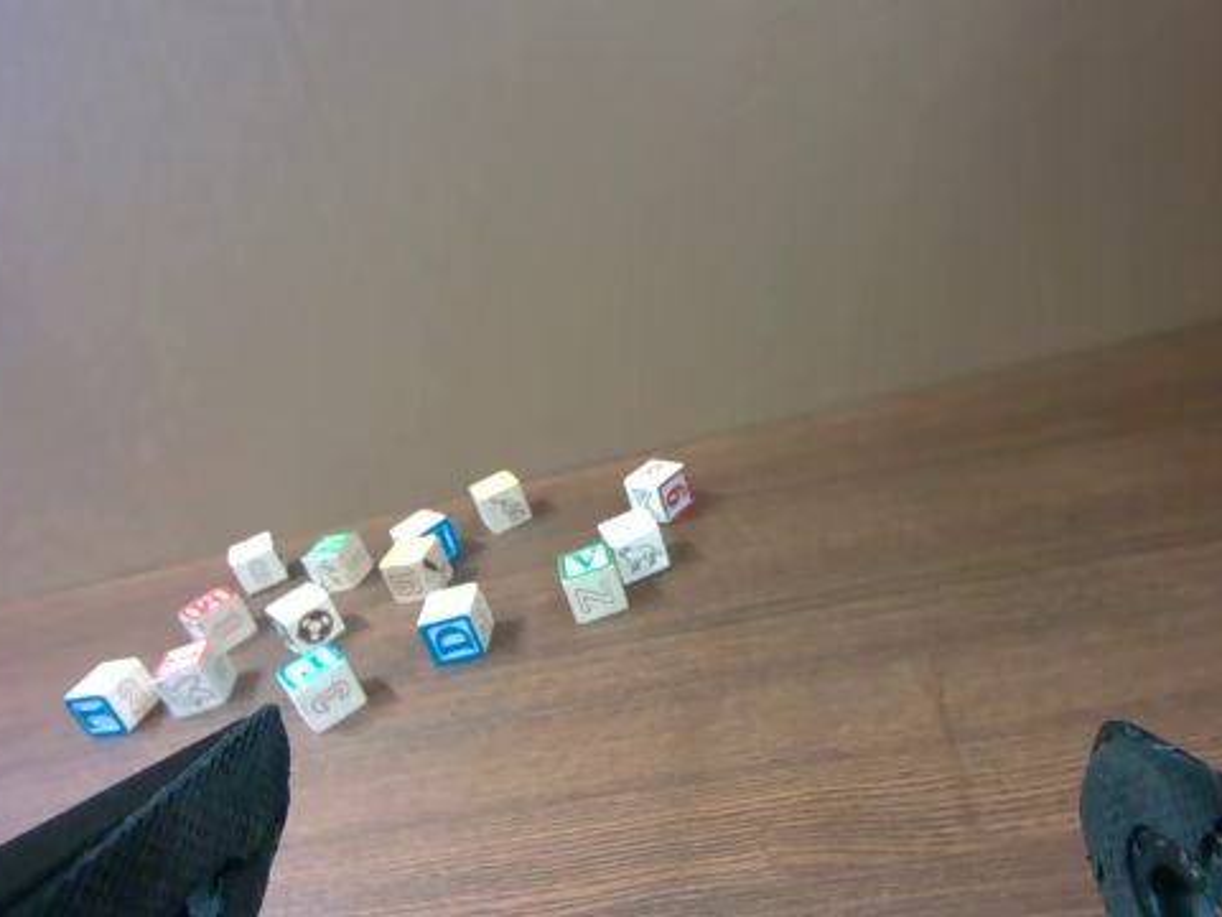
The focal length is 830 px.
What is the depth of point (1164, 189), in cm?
56.1
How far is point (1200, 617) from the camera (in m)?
0.345
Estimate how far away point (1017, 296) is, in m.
0.594
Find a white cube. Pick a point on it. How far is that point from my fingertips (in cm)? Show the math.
Where the fingertips would meet: pixel (685, 760), depth ~ 9.5 cm
White cube: pixel (115, 696), depth ~ 47.0 cm
Forward = object depth - fingertip depth = 47.0 - 9.5 = 37.5 cm
Right of the fingertips ~ -32.8 cm
Down from the fingertips ~ 10.3 cm
Distance = sqrt(forward**2 + right**2 + down**2) = sqrt(37.5**2 + (-32.8)**2 + 10.3**2) = 50.9 cm
